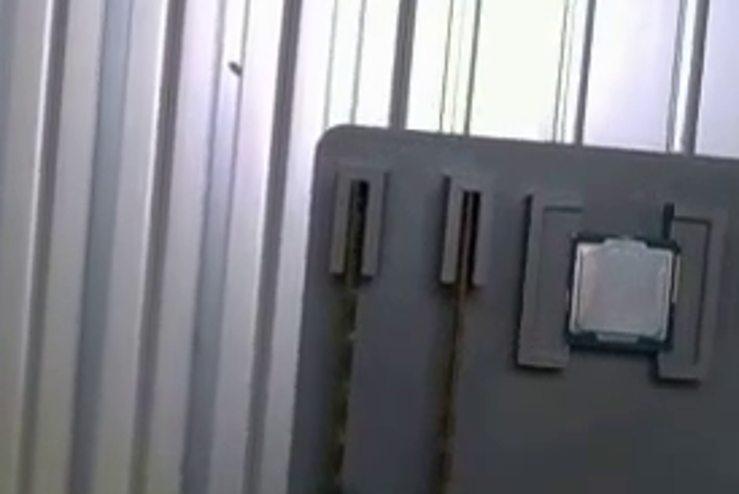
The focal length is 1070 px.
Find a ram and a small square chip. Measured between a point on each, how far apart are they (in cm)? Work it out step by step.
Ram: at (446, 425), depth ≈ 36.1 cm
Small square chip: at (616, 295), depth ≈ 35.1 cm
Gap across the image ≈ 7.1 cm
Depth gap = 36.1 - 35.1 = 1.0 cm
Straight-line distance = √(gap across the image² + depth gap²) = √(7.1² + 1.0²) = 7.2 cm
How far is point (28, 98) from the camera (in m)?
0.37
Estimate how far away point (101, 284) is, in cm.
37.0
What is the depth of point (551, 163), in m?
0.36
